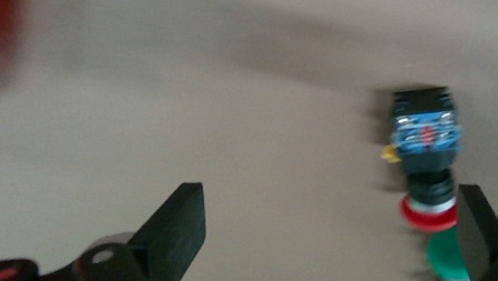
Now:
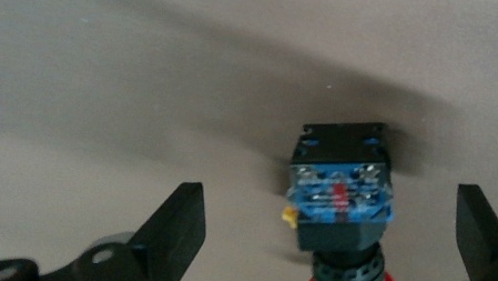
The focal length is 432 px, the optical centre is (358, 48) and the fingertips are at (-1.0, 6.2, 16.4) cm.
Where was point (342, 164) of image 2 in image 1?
[427, 114]
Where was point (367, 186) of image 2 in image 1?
[445, 126]
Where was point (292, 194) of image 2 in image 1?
[394, 137]
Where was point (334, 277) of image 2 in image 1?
[425, 189]
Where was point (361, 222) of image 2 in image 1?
[440, 151]
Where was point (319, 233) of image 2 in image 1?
[413, 161]
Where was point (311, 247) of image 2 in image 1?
[408, 170]
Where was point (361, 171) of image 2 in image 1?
[440, 117]
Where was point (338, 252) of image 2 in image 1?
[427, 173]
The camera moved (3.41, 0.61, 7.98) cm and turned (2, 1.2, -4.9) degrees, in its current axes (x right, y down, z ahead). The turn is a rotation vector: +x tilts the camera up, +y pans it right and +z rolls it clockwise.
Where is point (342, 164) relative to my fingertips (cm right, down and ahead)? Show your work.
Match in image 1: (427, 114)
Lens distortion: small
With the camera's turn undone = (427, 114) rotated by (-2, -1.2, 4.9) degrees = (412, 135)
Disparity in x = 412 - 342 = 70 px
Pixels from centre = 412 - 358 = 54 px
Depth = (focal length · move right - pixels from centre · move ahead) / disparity = (432 · 3.41 - 54 · 7.98) / 70 = (1473.12 - 430.92) / 70 = 1042.2 / 70 = 14.9 cm
Right of the camera = (x - centre x) · depth / focal length = (342 - 358) · 14.9 / 432 = -0.6 cm
Down from the camera = (y - centre y) · depth / focal length = (164 - 48) · 14.9 / 432 = 4.0 cm
Offset = (right, down, depth) - fingertips = (-0.6, 4.0, 14.9) - (-1.0, 6.2, 16.4) = (0.4, -2.2, -1.5) cm
Would closing now pinch that exact spot? no
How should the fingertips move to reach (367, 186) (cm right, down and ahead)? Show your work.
Match in image 1: (445, 126)
Lens distortion: small
With the camera's turn undone = (445, 126) rotated by (-2, -1.2, 4.9) degrees = (429, 148)
Disparity in x = 429 - 367 = 62 px
Pixels from centre = 429 - 358 = 71 px
Depth = (focal length · move right - pixels from centre · move ahead) / disparity = (432 · 3.41 - 71 · 7.98) / 62 = (1473.12 - 566.58) / 62 = 906.54 / 62 = 14.6 cm
Right of the camera = (x - centre x) · depth / focal length = (367 - 358) · 14.6 / 432 = 0.3 cm
Down from the camera = (y - centre y) · depth / focal length = (186 - 48) · 14.6 / 432 = 4.7 cm
Offset = (right, down, depth) - fingertips = (0.3, 4.7, 14.6) - (-1.0, 6.2, 16.4) = (1.3, -1.5, -1.8) cm
Would closing now pinch that exact spot? maybe
